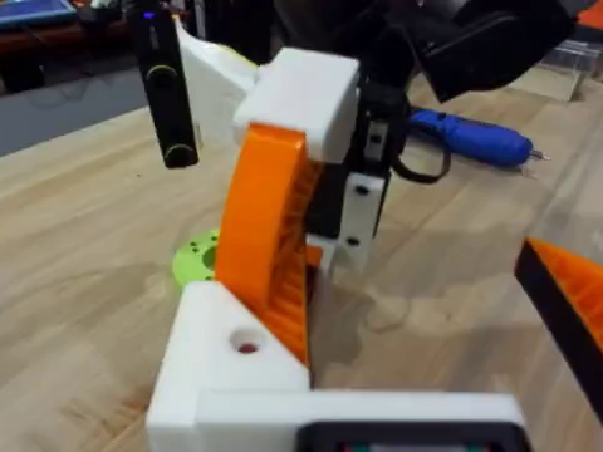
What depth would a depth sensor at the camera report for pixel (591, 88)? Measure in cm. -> approximately 81.8 cm
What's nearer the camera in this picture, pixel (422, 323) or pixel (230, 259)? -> pixel (230, 259)
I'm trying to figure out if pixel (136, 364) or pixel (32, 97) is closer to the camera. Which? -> pixel (136, 364)
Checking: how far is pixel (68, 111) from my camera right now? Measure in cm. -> approximately 147.6 cm
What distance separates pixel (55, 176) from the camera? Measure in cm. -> approximately 53.1 cm
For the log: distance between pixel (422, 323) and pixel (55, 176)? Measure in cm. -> approximately 43.6 cm
